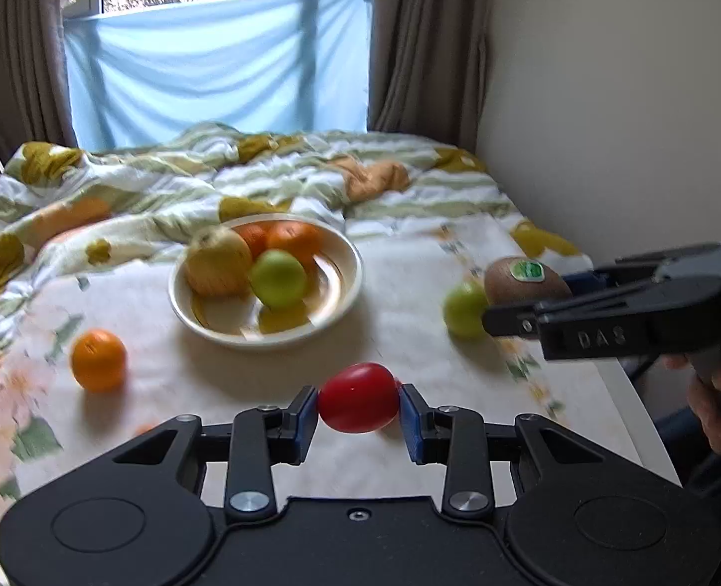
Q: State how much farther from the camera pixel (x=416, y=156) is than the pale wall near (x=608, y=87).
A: Pixel (x=416, y=156) is more remote from the camera than the pale wall near (x=608, y=87) by 417 mm.
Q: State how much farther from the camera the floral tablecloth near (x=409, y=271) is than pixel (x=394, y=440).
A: The floral tablecloth near (x=409, y=271) is more remote from the camera than pixel (x=394, y=440) by 154 mm.
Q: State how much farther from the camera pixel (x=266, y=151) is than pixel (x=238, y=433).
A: Pixel (x=266, y=151) is more remote from the camera than pixel (x=238, y=433) by 1019 mm.
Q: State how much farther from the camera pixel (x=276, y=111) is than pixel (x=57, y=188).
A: Pixel (x=276, y=111) is more remote from the camera than pixel (x=57, y=188) by 644 mm.
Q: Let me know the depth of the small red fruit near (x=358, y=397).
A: The distance from the camera to the small red fruit near (x=358, y=397) comes out to 132 mm.
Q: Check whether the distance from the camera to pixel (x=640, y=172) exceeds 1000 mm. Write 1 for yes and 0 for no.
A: 0
